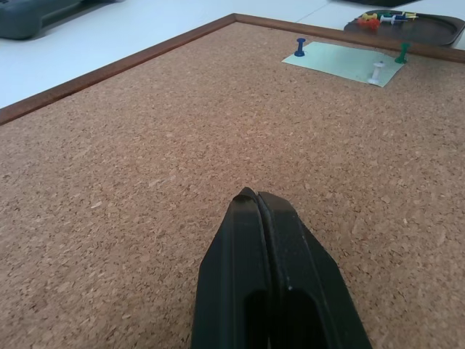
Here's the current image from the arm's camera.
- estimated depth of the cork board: 0.125 metres
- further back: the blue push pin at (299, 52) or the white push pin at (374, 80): the blue push pin
